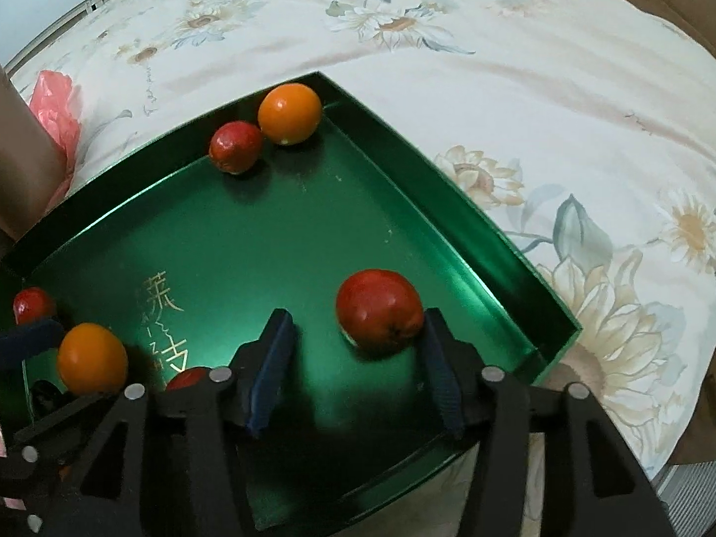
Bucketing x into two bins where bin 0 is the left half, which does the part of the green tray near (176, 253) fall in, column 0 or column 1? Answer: column 0
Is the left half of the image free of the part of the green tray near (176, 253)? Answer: no
